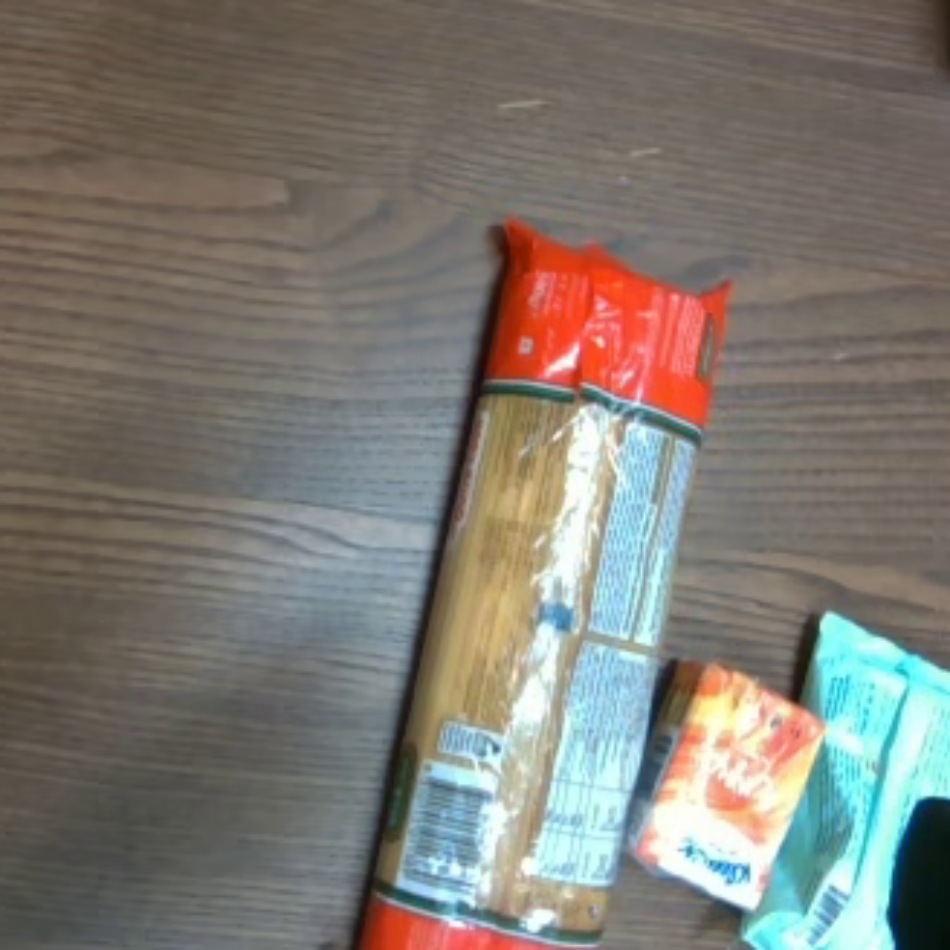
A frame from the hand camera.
check: width of the barcode at column 444, row 847 < 13 mm? Reply YES or NO.
NO
Please determine how far apart the packet at column 913, row 719 and the barcode at column 444, row 847 are. Measure in millimeters.
184
